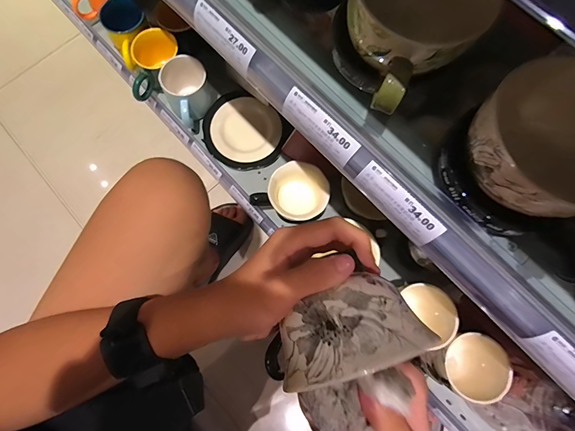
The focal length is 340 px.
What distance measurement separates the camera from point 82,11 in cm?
68.3

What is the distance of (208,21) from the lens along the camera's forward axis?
37.0cm

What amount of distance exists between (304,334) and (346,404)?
46mm

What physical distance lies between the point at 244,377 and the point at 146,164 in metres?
0.586

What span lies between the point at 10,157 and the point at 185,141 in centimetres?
72.2

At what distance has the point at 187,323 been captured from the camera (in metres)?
0.249

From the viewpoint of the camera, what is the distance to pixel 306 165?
1.911 ft

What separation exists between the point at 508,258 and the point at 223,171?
49.5 centimetres

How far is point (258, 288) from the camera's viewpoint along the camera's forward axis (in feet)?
0.740

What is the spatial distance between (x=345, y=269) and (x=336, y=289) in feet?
0.045

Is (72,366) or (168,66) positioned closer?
(72,366)

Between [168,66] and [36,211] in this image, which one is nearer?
[168,66]

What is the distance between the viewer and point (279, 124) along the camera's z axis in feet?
2.158

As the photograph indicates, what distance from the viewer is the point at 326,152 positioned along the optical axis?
14.04 inches

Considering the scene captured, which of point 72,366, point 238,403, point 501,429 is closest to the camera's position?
point 72,366

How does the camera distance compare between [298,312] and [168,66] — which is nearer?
[298,312]

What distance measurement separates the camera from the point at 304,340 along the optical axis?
0.215 metres

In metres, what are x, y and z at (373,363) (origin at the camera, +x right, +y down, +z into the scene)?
(0.046, 0.080, 0.193)

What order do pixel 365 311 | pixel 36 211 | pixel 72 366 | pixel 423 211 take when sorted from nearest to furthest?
1. pixel 365 311
2. pixel 72 366
3. pixel 423 211
4. pixel 36 211

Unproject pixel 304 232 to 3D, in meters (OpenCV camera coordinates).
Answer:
(0.012, 0.012, 0.249)

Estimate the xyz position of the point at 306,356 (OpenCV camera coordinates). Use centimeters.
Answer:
(1.1, 8.6, 21.1)

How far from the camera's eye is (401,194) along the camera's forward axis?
332mm

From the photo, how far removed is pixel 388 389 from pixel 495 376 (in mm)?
424
